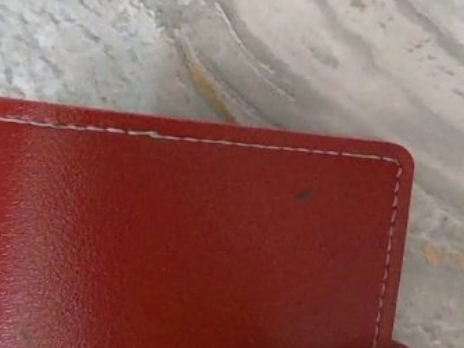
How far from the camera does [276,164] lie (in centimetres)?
9.5

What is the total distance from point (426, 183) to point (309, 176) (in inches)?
1.21

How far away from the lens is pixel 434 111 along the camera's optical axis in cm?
10.9

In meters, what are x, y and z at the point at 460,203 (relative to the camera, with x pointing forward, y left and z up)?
(0.111, -0.049, -0.006)

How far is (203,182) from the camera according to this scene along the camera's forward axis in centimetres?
9.4

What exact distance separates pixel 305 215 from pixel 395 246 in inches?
0.76

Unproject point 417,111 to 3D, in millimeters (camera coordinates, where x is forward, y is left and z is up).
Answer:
(109, -38, 13)

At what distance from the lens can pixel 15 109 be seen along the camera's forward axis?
0.294 ft

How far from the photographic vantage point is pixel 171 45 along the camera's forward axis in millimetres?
110

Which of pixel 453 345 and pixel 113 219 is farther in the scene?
pixel 453 345

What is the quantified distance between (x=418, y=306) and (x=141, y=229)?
0.207ft

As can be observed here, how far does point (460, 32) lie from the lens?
107 mm

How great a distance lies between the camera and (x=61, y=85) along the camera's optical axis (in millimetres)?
112

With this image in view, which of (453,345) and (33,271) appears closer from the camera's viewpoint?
(33,271)

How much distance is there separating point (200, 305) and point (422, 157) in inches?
2.16

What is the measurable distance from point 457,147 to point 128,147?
67mm

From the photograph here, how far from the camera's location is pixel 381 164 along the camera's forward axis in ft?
0.323

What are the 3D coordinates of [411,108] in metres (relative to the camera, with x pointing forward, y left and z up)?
(0.109, -0.037, 0.013)

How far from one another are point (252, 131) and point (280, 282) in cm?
2.8

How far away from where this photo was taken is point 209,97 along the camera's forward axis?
0.111 m
